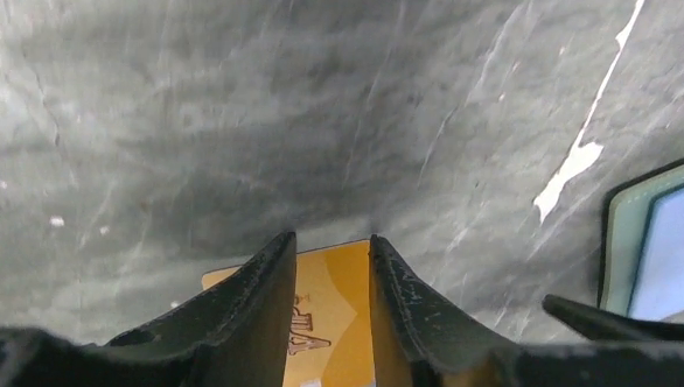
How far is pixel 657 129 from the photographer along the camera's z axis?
0.532 feet

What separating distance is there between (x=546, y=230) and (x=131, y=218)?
0.138m

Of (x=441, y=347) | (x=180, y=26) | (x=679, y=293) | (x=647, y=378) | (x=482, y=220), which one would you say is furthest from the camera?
(x=679, y=293)

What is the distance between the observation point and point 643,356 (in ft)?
0.110

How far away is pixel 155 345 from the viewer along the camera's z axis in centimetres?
7.0

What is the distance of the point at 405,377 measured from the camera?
6.4 centimetres

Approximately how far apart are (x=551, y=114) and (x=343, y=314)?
9.6 centimetres

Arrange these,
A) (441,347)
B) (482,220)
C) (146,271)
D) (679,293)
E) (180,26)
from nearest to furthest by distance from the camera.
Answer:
(441,347)
(180,26)
(146,271)
(482,220)
(679,293)

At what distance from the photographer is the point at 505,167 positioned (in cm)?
15.6

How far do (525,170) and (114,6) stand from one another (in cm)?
12.3

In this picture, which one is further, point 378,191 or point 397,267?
point 378,191

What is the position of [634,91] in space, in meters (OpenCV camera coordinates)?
(0.089, -0.031, 0.149)

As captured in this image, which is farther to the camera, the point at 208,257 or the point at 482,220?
the point at 482,220

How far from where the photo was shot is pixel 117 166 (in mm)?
122

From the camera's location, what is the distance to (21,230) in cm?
12.6

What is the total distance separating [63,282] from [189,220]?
0.129ft

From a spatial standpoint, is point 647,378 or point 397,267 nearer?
point 647,378

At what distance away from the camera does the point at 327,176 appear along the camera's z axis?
14.0 cm

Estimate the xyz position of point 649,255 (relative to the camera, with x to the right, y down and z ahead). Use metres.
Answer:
(0.121, 0.024, 0.194)

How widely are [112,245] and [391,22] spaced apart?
0.304 feet

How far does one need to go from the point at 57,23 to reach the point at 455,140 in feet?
0.331

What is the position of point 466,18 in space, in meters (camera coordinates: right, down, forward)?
(0.030, -0.043, 0.120)

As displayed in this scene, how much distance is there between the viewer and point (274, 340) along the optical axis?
12.1 cm
